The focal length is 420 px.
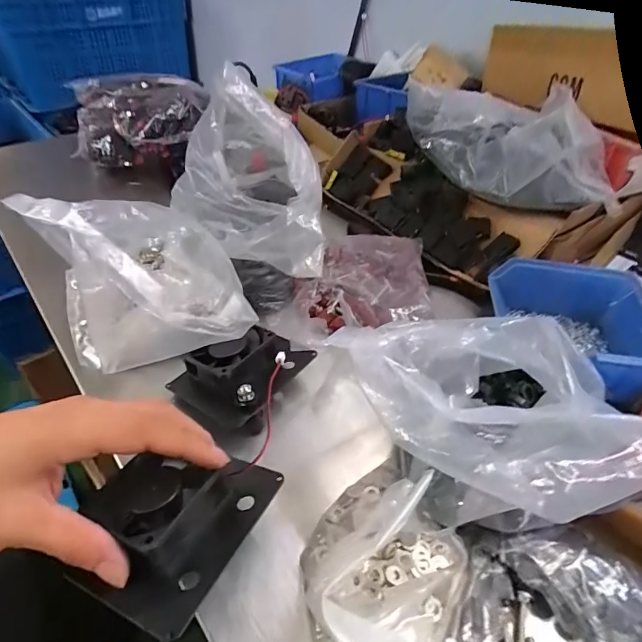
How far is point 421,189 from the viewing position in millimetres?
517

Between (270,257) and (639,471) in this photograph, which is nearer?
(639,471)

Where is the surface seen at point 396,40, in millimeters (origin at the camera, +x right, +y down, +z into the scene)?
(162, -600, 898)

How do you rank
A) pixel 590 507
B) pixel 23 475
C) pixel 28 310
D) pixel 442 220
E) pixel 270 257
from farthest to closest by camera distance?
pixel 28 310
pixel 442 220
pixel 270 257
pixel 590 507
pixel 23 475

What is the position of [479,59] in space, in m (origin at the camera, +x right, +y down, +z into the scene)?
(0.294, -0.486, 0.781)

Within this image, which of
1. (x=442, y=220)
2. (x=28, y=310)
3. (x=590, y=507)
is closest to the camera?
(x=590, y=507)

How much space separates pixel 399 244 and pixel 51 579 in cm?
54.5

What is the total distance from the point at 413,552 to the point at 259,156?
0.39m

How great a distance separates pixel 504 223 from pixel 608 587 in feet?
1.16

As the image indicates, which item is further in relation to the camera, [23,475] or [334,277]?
[334,277]

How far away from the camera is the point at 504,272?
435 millimetres

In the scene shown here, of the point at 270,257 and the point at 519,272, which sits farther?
the point at 519,272

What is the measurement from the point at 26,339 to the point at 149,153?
848mm

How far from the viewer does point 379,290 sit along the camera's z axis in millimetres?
429

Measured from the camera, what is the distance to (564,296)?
0.44 m

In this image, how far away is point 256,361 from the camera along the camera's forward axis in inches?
13.16

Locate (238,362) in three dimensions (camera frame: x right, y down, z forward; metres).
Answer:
(-0.065, 0.032, 0.329)

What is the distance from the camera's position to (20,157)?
26.72 inches

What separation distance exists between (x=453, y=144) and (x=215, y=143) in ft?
0.90

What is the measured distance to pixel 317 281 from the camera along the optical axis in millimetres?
432

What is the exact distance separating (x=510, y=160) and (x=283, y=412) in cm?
35.3

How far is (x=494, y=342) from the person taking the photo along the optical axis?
298 mm

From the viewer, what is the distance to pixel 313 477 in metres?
0.32
